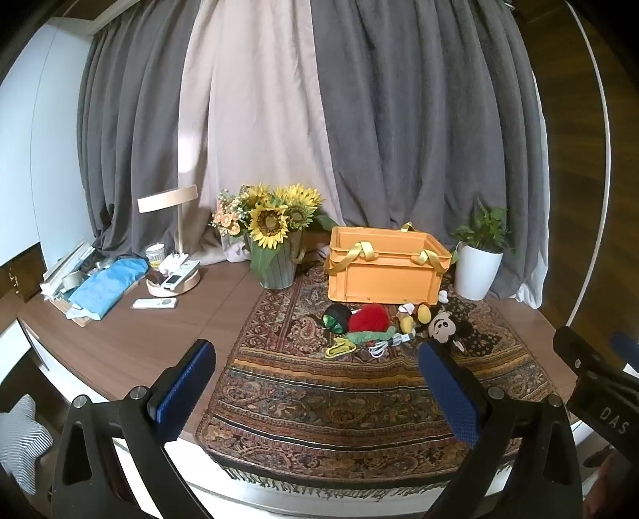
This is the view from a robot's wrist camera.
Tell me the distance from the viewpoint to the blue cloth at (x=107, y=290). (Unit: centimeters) 55.9 cm
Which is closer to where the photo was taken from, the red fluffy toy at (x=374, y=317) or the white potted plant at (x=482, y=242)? the red fluffy toy
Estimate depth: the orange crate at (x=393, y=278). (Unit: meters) 0.568 m
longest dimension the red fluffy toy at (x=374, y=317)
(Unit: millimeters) 75 mm
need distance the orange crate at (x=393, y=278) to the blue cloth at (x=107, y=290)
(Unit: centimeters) 84.0 cm
